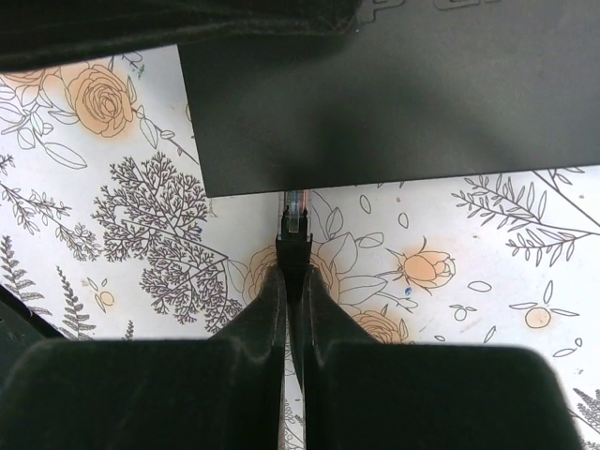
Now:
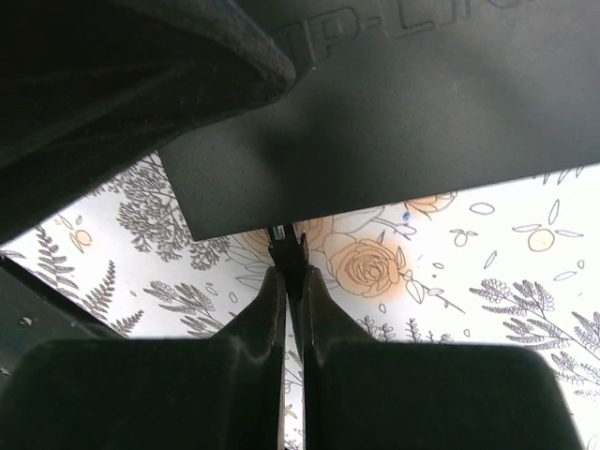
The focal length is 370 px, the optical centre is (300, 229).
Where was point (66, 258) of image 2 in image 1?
[88, 316]
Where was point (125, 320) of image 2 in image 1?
hidden
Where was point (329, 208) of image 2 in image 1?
moved
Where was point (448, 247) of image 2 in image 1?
[448, 320]
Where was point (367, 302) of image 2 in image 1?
hidden
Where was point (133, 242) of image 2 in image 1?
[152, 304]
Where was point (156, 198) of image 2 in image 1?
[175, 265]
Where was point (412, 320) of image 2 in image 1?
hidden
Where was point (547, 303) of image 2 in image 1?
hidden
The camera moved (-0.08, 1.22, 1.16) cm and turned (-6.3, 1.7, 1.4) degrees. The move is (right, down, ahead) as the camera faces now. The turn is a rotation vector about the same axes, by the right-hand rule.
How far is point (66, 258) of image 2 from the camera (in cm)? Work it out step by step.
Same point in image 1: (88, 316)
Lens distortion: small
Corrected for the turn = (88, 316) rotated by (6.3, -1.7, -1.4) degrees = (79, 280)
Disparity in y = 280 - 258 = 22 px
Pixels from centre = 280 - 229 = 51 px
Depth = (focal length * move down - pixels from centre * move ahead) / disparity = (370 * 1.22 - 51 * 1.16) / 22 = (451.4 - 59.16) / 22 = 392.24 / 22 = 17.8 cm
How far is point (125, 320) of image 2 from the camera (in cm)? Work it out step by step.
Same point in image 1: hidden, so can't triangulate
Depth by eye ≈ 18.0 cm
